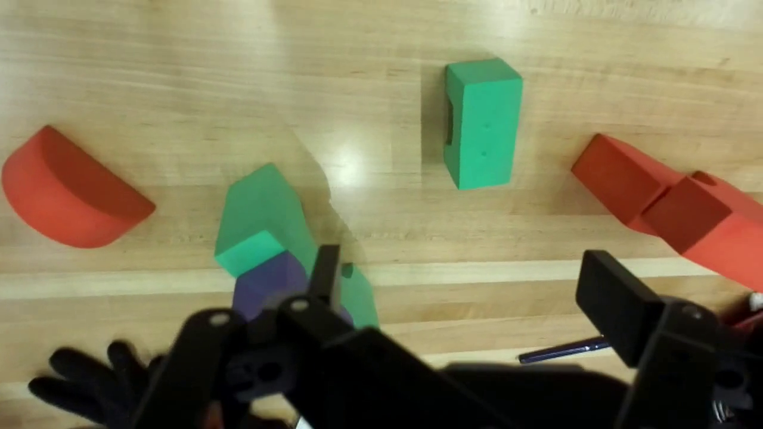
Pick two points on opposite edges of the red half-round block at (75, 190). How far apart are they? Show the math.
Actual size ~ 5.3 cm
Endpoints: (43, 234), (97, 162)
Apparent size = sqrt((97 - 43)**2 + (234 - 162)**2) = 90 px
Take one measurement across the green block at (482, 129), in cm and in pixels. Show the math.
Actual size ~ 8.1 cm
Endpoints: (481, 186), (484, 60)
Apparent size = sqrt((484 - 481)**2 + (186 - 60)**2) = 126 px
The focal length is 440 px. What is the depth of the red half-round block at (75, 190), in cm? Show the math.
Distance from the camera = focal length * actual size / apparent size = 440 * 5.3 / 90 = 25.9 cm
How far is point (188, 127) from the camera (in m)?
0.280
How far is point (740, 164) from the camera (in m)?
0.379
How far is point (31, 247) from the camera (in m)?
0.314
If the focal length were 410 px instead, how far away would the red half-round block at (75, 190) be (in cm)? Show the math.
Distance from the camera = focal length * actual size / apparent size = 410 * 5.3 / 90 = 24.1 cm
